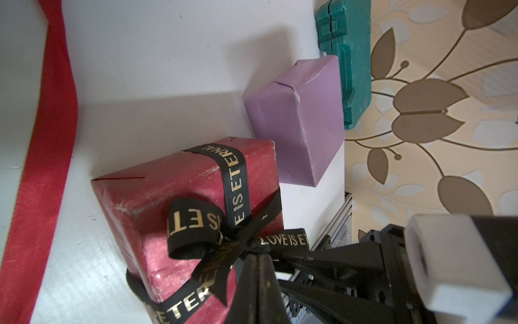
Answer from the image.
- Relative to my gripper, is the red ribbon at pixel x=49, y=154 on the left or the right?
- Confirmed: left.
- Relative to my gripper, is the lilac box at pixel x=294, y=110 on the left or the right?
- Confirmed: right.
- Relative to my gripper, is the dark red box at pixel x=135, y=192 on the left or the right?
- Confirmed: left.
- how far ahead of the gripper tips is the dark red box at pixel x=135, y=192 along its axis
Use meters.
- Roughly 0.022 meters.
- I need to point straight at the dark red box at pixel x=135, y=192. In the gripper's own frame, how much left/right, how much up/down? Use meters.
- It's 0.070 meters to the left and 0.027 meters up in the gripper's frame.
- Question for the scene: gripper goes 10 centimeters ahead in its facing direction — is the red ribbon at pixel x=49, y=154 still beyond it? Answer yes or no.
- No.
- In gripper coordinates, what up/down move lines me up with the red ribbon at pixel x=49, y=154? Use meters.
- The gripper's vertical error to the red ribbon at pixel x=49, y=154, expressed in its own frame, is 0.037 meters up.
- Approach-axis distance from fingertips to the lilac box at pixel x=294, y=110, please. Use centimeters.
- 14.1 centimeters from the fingertips.
